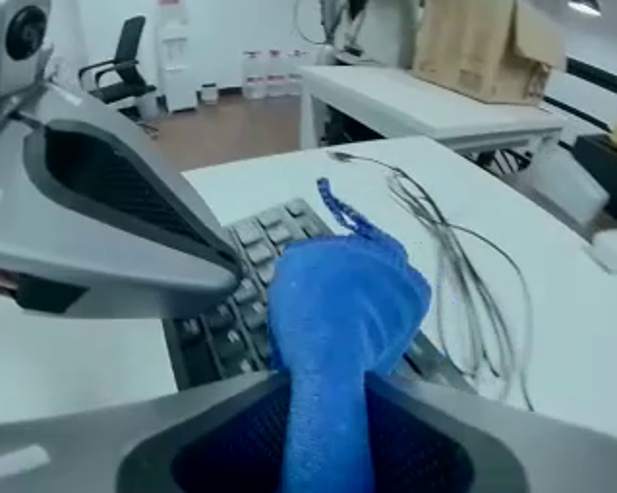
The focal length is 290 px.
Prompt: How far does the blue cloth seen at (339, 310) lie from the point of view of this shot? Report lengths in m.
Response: about 0.11 m

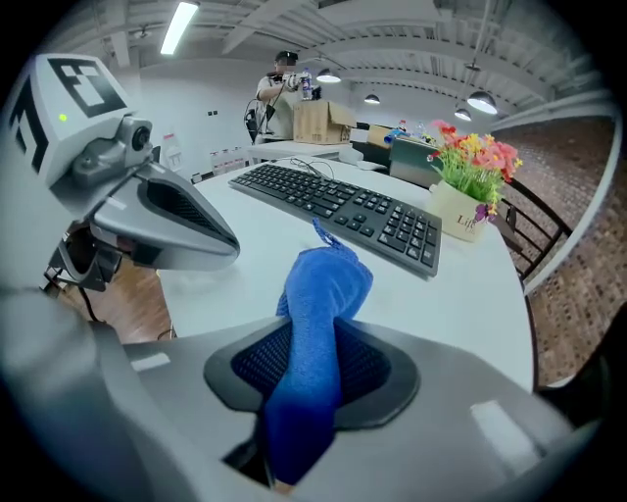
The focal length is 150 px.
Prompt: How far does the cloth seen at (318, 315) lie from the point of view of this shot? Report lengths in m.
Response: about 0.10 m

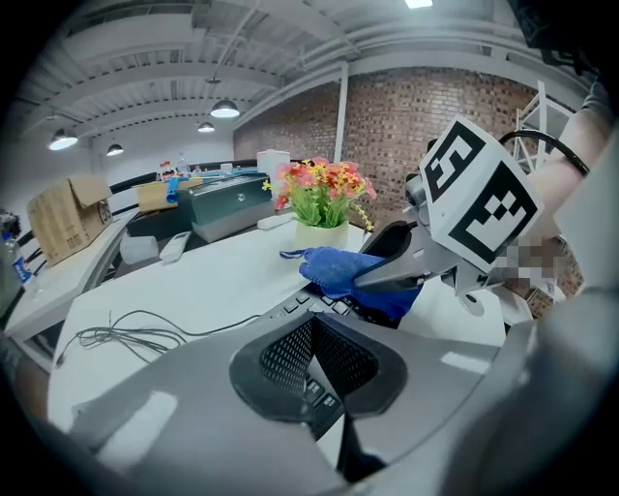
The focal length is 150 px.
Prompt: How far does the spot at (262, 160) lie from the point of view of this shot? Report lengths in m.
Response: about 0.49 m

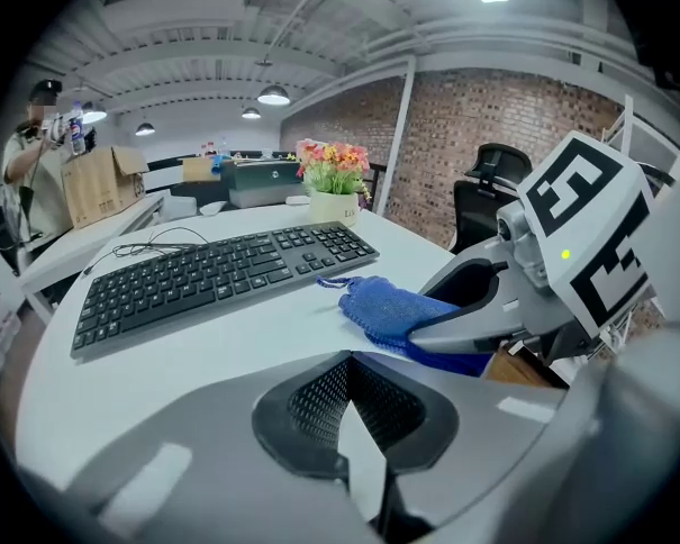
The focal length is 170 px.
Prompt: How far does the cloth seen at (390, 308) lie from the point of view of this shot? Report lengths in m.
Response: about 0.15 m

